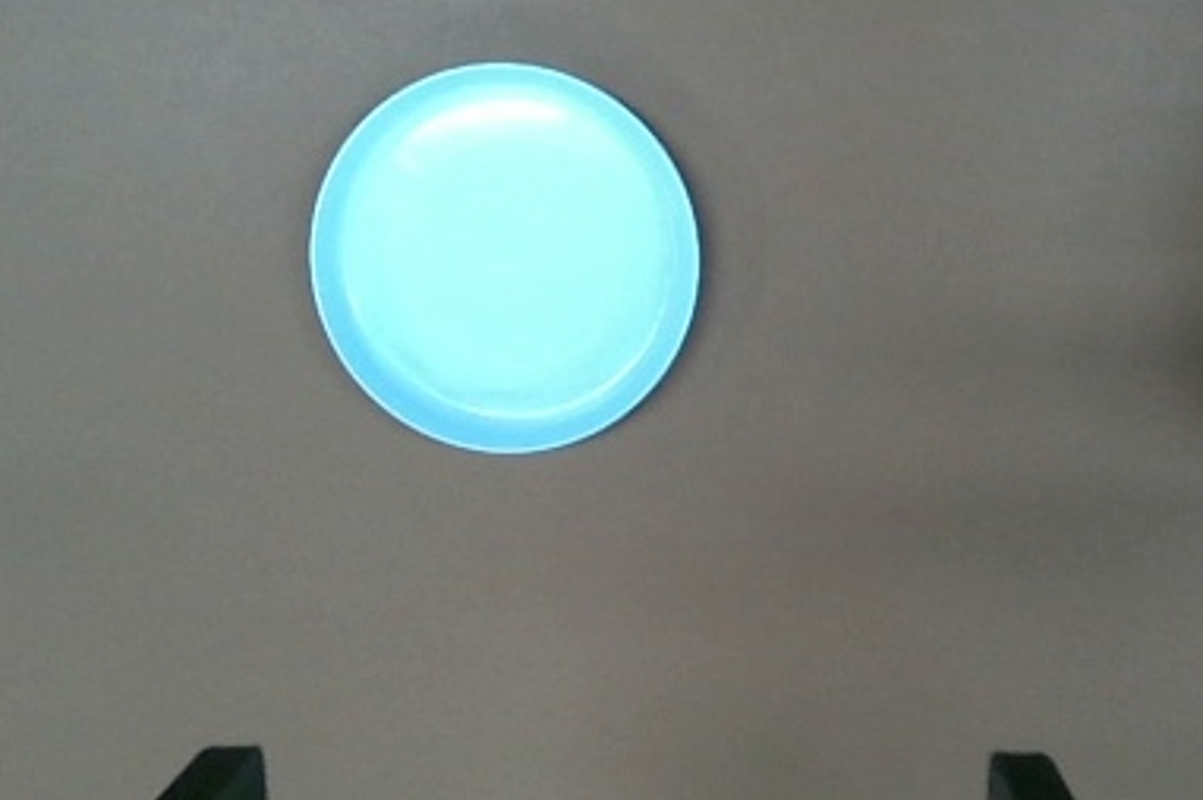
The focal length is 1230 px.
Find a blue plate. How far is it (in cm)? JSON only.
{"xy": [508, 259], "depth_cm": 59.4}
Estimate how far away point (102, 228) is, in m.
0.596
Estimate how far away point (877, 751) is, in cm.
63.6
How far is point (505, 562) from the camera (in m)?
0.622
